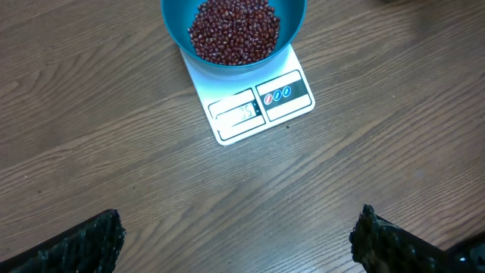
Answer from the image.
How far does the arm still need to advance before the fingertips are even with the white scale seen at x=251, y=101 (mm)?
Approx. 268 millimeters.
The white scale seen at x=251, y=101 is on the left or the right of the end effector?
Pretty sure it's right.
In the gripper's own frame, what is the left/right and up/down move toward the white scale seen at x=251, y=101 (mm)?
Go 13 millimeters right and 37 millimeters down.
